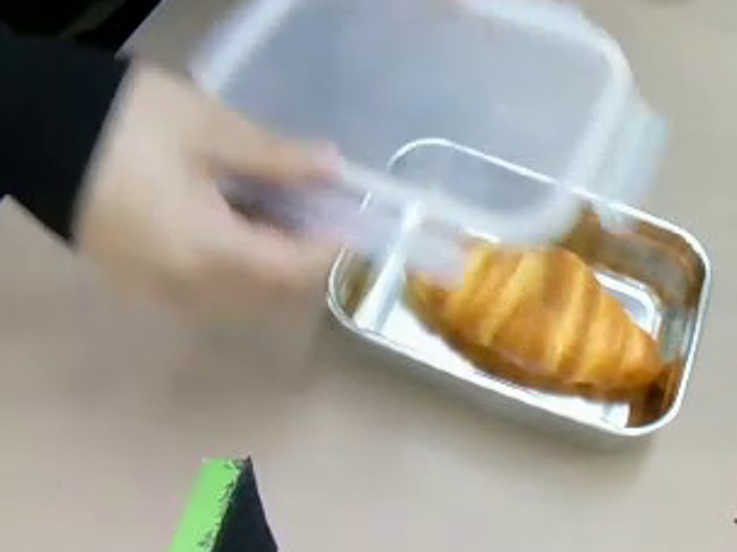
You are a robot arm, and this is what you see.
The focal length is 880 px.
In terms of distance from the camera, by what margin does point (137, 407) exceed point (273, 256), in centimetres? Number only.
12.1
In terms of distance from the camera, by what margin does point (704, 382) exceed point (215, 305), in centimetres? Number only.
12.1
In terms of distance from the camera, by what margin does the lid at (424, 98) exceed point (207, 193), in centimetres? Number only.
11.4
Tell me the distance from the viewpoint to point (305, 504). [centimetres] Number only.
43.5
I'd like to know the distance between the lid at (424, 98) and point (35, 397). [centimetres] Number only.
26.3
